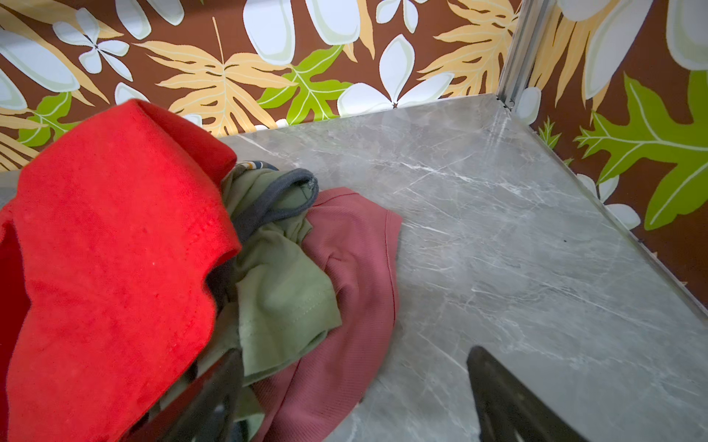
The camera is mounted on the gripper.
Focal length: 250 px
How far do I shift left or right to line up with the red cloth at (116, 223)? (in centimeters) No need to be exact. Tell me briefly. Roughly 12 cm to the left.
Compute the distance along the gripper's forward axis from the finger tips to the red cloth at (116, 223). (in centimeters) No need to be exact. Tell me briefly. Something like 5 cm.
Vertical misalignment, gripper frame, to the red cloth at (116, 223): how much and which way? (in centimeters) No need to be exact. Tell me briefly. That's 3 cm up, gripper frame.
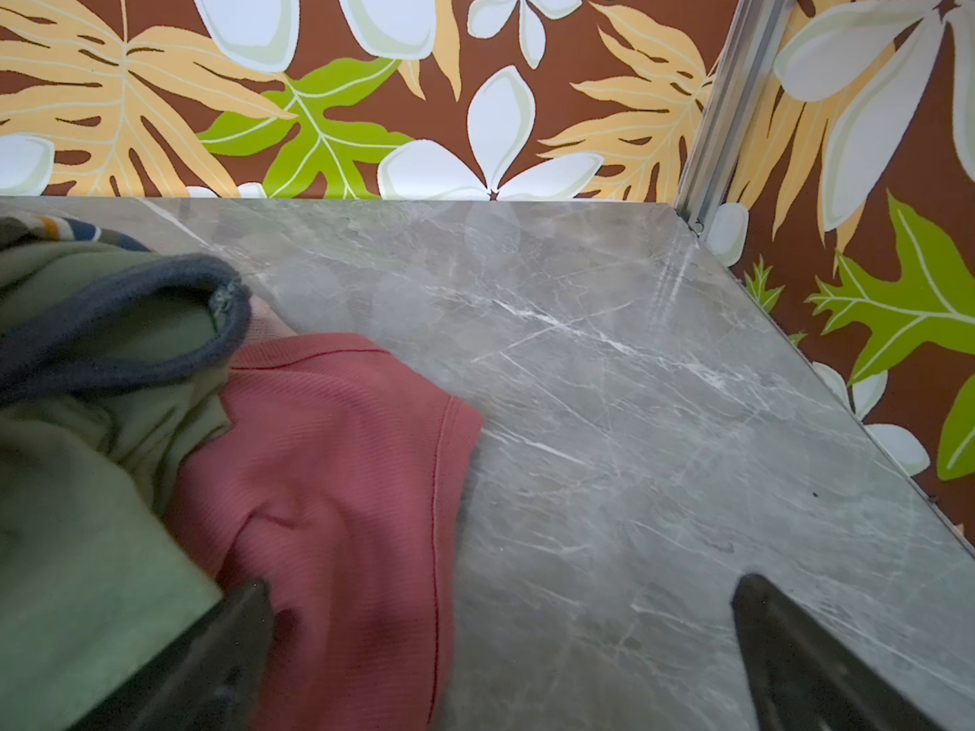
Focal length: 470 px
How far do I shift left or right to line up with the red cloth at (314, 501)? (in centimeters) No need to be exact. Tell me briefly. Roughly 6 cm to the left.
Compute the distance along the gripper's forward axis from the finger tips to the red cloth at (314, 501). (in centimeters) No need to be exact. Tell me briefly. Something like 5 cm.
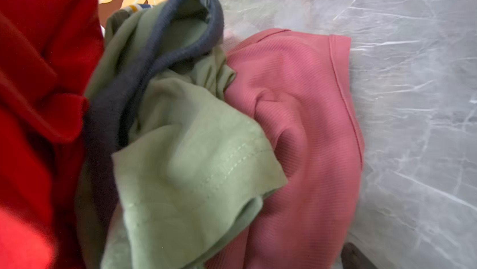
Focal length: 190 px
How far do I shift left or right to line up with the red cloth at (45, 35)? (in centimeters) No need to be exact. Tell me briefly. Roughly 9 cm to the left.
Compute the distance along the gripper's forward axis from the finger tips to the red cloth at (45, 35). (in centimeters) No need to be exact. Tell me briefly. Something like 3 cm.
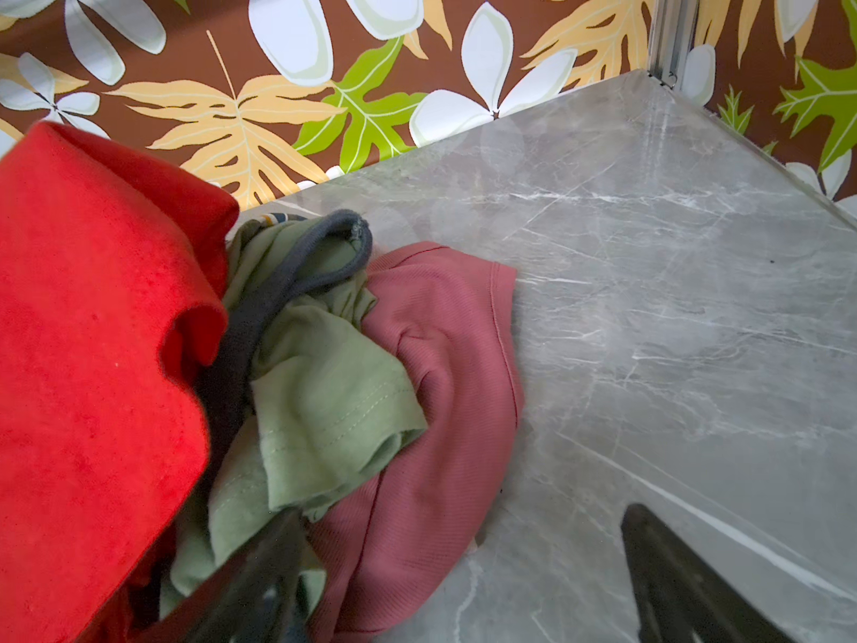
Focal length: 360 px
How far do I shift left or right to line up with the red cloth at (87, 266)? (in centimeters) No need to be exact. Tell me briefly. Roughly 11 cm to the left.
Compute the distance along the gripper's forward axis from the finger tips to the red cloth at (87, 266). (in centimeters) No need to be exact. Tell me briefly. Something like 4 cm.
